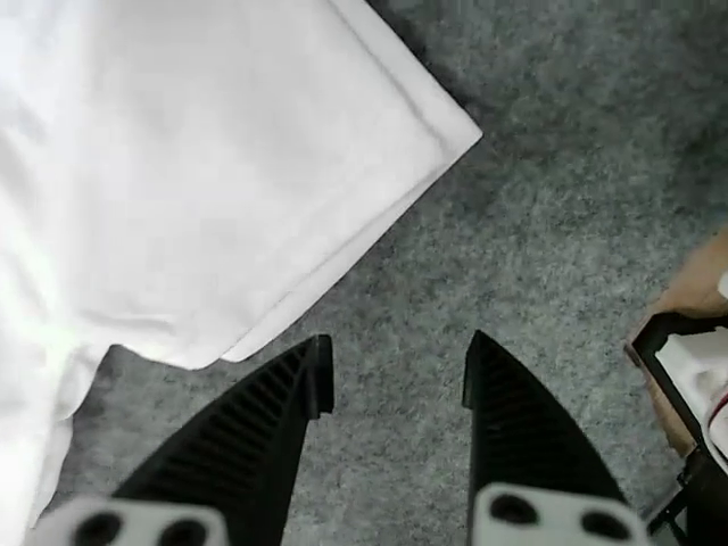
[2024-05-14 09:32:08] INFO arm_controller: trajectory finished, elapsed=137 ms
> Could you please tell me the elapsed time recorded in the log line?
137 ms
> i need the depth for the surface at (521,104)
About 15.9 cm from the camera.
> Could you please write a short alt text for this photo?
A robot gripper above a grey felt-like surface with white fabric lying on it.
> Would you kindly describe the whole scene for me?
Two black ridged gripper fingers reach in from the bottom of the view, over a mottled grey surface. White fabric with a hemmed edge lies at the left. At the right edge, part of a brown, black and white object is visible.
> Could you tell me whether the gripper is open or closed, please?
It is open.
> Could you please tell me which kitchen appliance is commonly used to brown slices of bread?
A toaster
